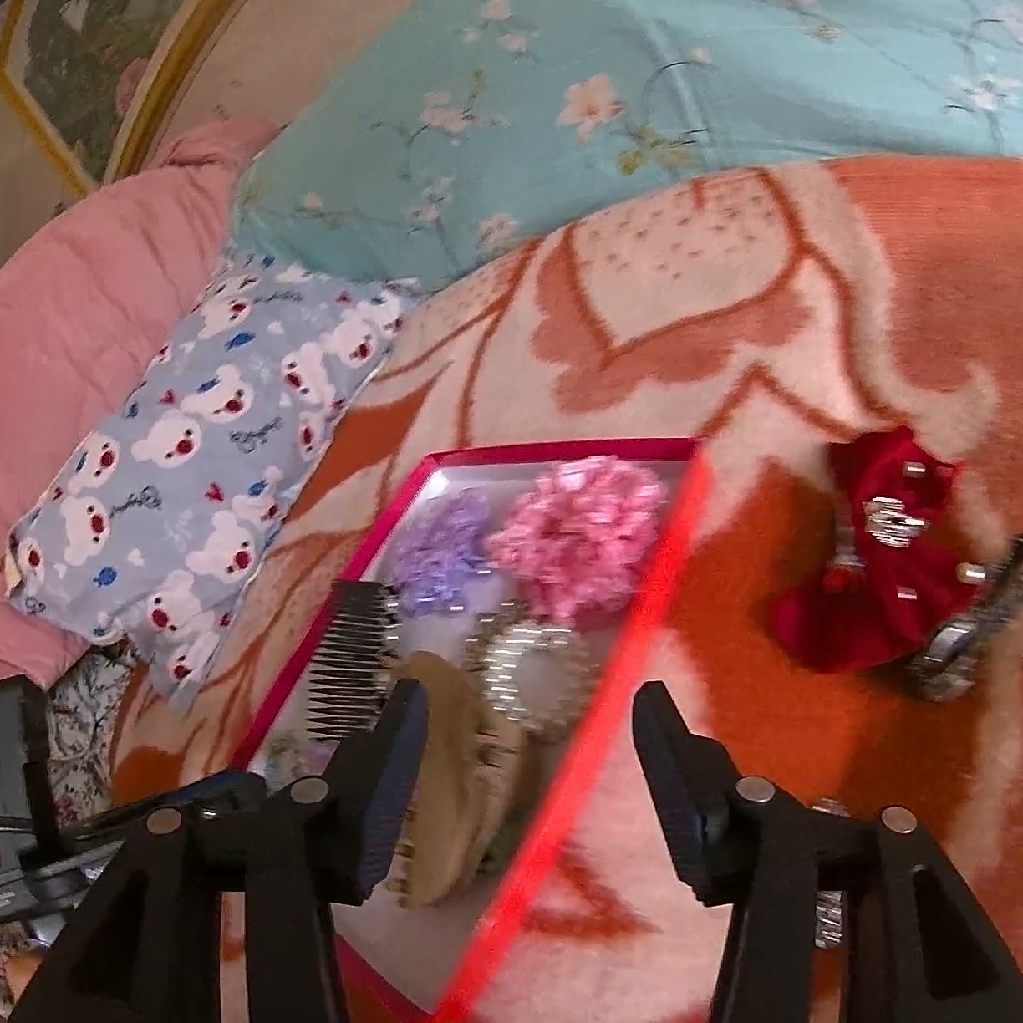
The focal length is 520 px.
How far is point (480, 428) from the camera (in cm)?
40.0
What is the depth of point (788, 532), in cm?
21.4
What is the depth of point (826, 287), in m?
0.27
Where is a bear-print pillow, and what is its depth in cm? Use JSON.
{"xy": [145, 541], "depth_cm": 38.9}
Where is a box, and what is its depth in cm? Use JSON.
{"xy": [428, 959], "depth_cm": 16.3}
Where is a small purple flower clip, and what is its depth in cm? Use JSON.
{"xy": [437, 552], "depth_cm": 28.3}
